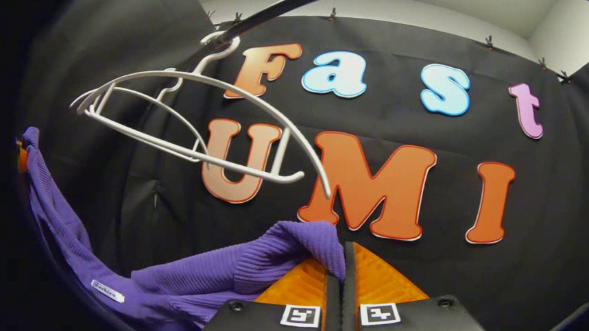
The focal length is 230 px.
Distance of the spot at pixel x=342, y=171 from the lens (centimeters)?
62.7 cm
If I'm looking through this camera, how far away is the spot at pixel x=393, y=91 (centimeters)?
66.2 cm
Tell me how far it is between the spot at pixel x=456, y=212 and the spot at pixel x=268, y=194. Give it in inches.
22.3 in
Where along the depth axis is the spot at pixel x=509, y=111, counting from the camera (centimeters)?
48.9 cm
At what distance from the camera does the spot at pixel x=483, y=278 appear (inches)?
15.3 in
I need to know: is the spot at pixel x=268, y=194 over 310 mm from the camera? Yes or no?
Yes
